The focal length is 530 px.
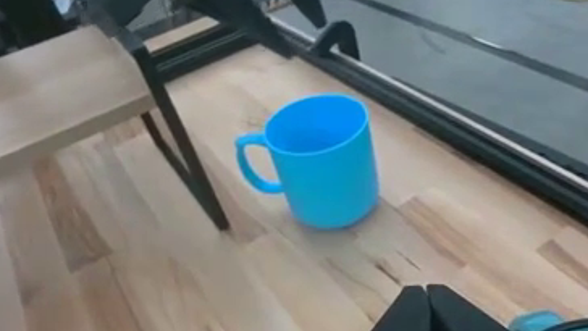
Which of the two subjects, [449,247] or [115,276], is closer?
[449,247]

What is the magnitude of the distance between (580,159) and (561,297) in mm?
1528

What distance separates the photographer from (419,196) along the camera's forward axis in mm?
464

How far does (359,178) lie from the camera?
1.384 ft

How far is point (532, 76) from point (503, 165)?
1.883 metres

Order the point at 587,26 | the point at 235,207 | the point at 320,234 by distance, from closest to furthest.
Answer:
the point at 320,234 < the point at 235,207 < the point at 587,26

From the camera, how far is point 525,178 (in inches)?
17.05

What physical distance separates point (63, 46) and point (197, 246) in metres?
0.221

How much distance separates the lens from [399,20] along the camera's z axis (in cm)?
281.4

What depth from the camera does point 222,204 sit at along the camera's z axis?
1.714 feet

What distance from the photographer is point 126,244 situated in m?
0.509

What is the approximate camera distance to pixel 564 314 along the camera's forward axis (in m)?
0.331

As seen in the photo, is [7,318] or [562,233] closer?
[562,233]

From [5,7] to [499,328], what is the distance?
43.26 inches

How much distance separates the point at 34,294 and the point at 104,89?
0.198 m

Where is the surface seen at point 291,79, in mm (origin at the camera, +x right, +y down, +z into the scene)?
(0, -109, 695)

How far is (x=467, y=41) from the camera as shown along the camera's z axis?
2473 mm

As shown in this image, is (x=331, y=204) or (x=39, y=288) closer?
(x=331, y=204)

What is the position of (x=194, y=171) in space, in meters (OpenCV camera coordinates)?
(-0.081, 0.006, 0.456)

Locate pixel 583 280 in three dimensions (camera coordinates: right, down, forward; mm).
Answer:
(210, 82, 348)

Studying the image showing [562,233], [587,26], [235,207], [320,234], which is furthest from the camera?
[587,26]

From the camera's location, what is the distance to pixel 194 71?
782 millimetres

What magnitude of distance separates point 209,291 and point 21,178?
1.094ft
